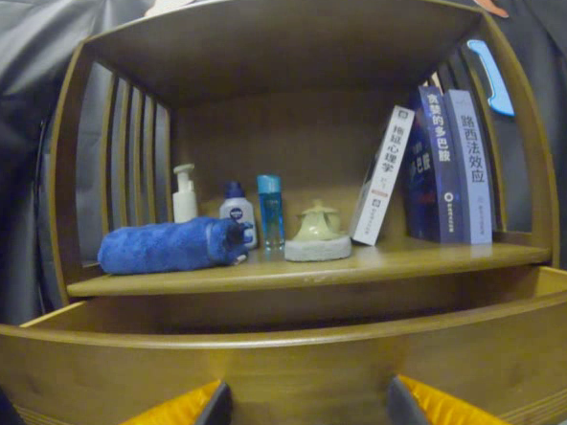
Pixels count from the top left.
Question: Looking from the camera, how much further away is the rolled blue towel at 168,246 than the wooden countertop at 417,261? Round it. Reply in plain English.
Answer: by 6 centimeters

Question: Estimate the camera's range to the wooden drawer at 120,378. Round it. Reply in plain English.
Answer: Looks like 14 centimeters.

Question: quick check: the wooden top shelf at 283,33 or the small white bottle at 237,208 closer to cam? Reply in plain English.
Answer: Looks like the wooden top shelf.

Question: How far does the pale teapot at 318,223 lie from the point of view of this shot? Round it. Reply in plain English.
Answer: Depth: 35 centimeters.

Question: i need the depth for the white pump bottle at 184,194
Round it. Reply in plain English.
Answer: Looks like 56 centimeters.

